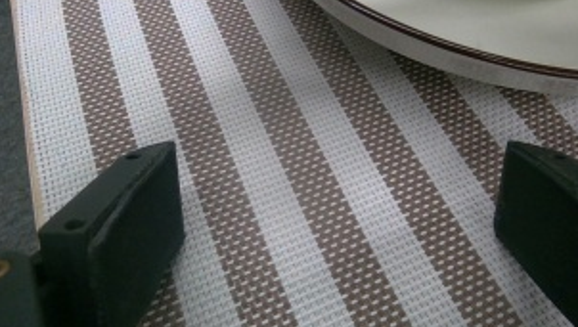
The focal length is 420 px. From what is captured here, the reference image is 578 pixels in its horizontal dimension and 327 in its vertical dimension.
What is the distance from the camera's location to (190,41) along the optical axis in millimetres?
131

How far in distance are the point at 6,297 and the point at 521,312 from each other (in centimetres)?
9.8

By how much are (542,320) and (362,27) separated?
0.078 m

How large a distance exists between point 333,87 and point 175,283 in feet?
0.225

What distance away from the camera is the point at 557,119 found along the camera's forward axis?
0.116 m

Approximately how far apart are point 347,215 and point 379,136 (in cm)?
2.5

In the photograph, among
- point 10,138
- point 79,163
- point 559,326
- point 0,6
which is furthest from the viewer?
point 0,6

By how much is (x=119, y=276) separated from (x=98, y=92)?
7.4 centimetres

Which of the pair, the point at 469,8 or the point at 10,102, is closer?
the point at 469,8

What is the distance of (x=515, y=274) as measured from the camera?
0.097m

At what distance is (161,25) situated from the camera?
0.439 ft

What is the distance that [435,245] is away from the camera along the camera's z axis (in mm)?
100

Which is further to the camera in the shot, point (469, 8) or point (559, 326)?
point (469, 8)

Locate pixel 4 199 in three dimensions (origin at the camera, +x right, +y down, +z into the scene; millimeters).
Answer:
(-536, 68, 797)

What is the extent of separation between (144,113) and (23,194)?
2.721 ft

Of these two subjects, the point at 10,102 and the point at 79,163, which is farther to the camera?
the point at 10,102

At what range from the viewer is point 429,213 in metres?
0.104

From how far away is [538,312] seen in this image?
0.306ft

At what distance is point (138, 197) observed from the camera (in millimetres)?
73

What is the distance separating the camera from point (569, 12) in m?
0.130

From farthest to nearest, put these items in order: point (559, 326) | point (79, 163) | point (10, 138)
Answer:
1. point (10, 138)
2. point (79, 163)
3. point (559, 326)

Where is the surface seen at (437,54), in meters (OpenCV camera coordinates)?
(0.033, -0.025, 0.091)

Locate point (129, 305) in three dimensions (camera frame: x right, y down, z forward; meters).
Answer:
(-0.026, 0.023, 0.070)
